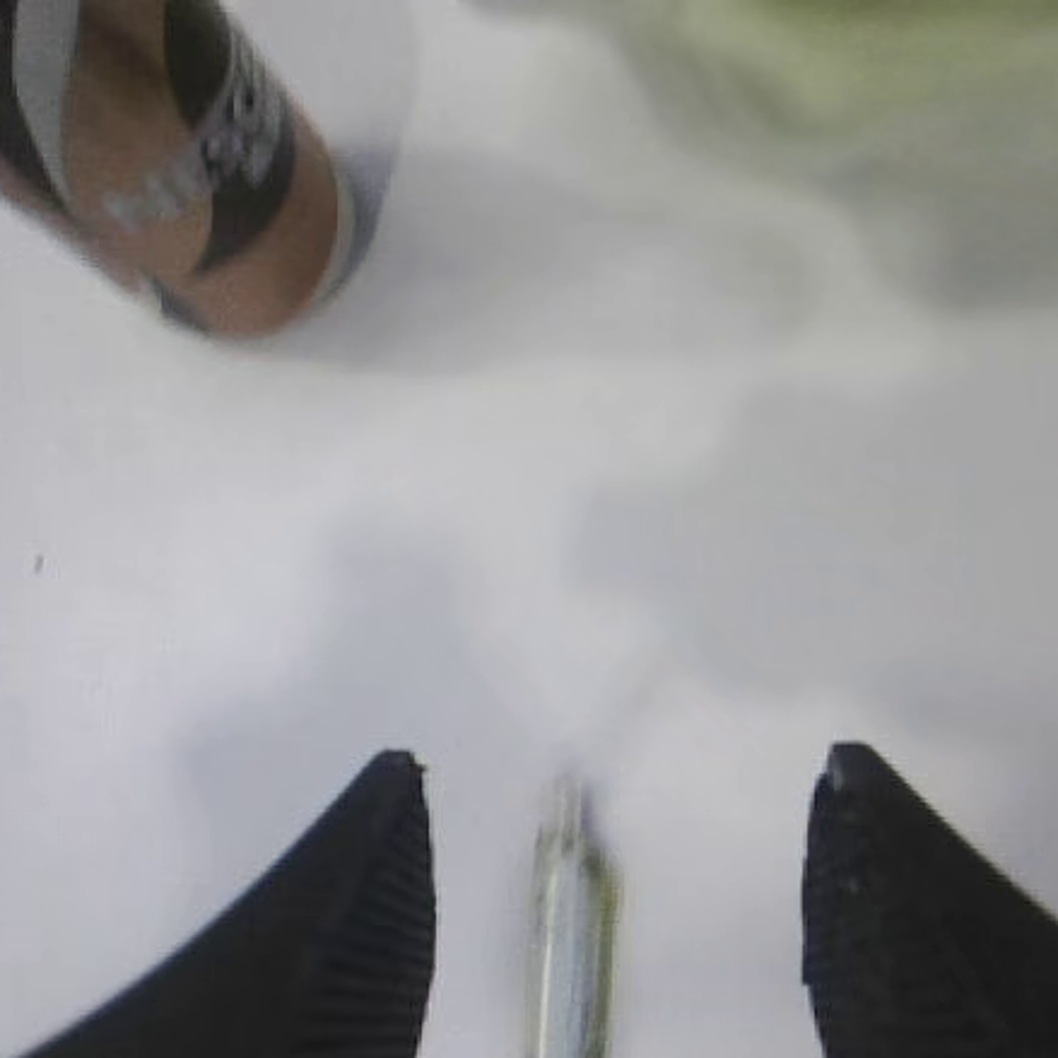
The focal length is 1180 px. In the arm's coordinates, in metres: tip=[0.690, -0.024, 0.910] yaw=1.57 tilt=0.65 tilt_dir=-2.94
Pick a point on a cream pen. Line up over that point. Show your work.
Cream pen: at (567, 965)
Going straight down, the gripper lands at: (692, 782)
Offset right in the image ≈ -0.024 m
Offset up in the image ≈ -0.033 m
Image right, in the arm's axes = (cos(yaw), sin(yaw)) = (cos(1.57), sin(1.57)) = (0.001, 1.000)
Image up, in the arm's axes = (-sin(yaw), cos(yaw)) = (-1.000, 0.001)
Move = offset right · image right + offset up · image up = -0.024 · (0.001, 1.000) + (-0.033) · (-1.000, 0.001) = (0.033, -0.024) m
Target = tip + move = (0.690, -0.024) + (0.033, -0.024) = (0.723, -0.048) m
Distance to move = √(0.033² + (-0.024)²) = 0.041 m
Lined up before moving (within 0.02 m)? 0.041 ≥ 0.02, so no
